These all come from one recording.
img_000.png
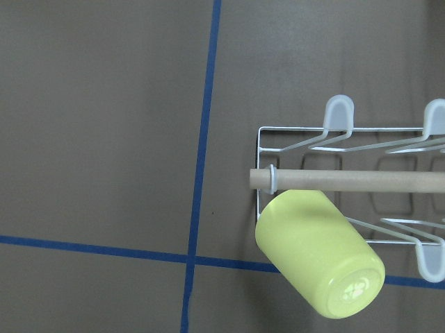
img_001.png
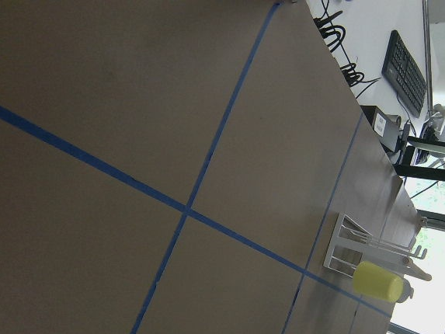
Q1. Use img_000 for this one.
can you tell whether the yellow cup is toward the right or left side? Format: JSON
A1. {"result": "right"}

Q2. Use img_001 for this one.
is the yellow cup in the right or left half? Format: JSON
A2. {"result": "right"}

